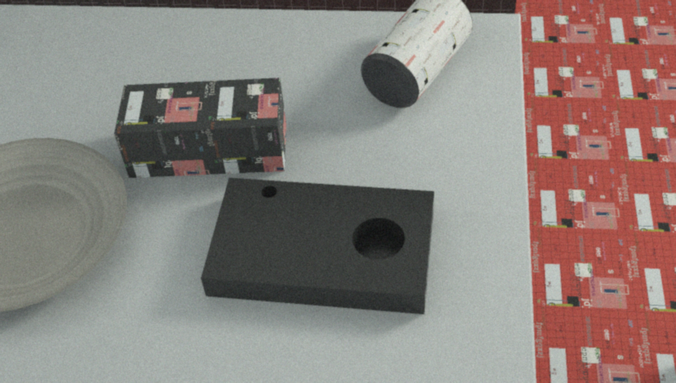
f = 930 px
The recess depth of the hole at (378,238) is 0.9 inches.
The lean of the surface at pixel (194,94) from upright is 90°.
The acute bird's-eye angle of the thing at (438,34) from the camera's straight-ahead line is 36°.
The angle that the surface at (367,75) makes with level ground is 89°.
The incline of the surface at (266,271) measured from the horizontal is 0°.
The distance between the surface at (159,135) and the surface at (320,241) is 7.2 inches.
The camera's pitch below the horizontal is 49°.
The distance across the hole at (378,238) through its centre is 1.8 inches.
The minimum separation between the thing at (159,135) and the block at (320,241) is 1.1 inches.
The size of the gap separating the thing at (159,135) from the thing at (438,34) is 3.3 inches.
